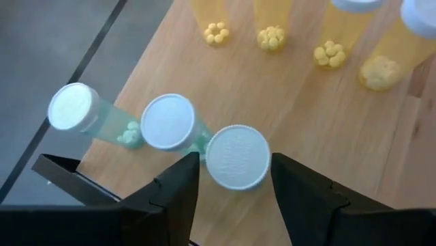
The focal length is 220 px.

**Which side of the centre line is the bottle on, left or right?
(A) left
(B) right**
A

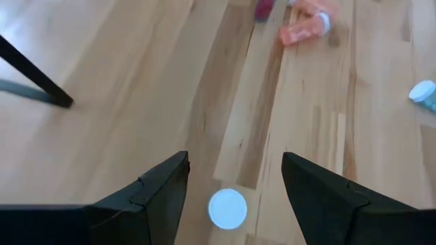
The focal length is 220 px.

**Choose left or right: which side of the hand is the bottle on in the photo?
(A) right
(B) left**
A

